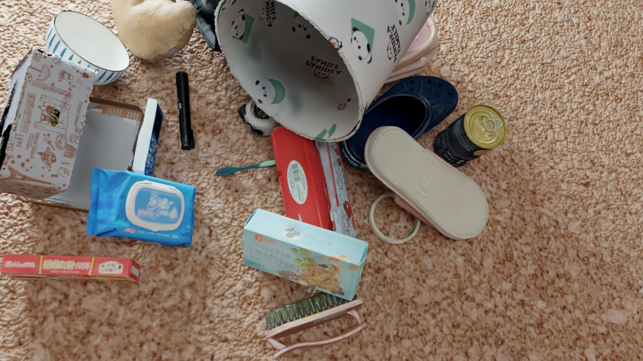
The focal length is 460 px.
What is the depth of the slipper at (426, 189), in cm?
74.5
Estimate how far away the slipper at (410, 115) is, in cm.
77.2
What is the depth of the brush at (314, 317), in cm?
66.6
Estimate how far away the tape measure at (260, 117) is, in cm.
75.2
